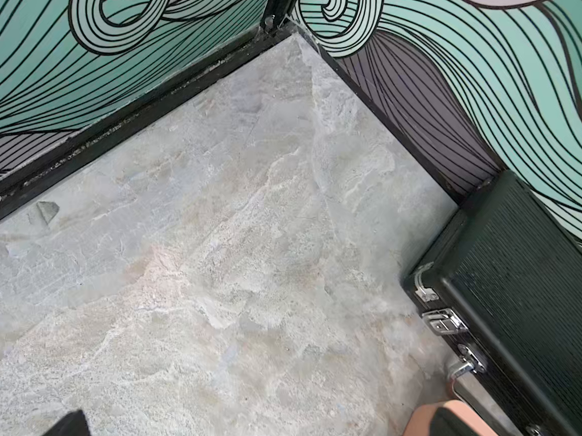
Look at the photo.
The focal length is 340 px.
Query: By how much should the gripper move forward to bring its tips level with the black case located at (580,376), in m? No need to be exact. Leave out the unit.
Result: 0.19
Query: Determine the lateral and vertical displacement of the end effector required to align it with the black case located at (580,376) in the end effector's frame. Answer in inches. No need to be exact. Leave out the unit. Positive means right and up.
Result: +13, -8
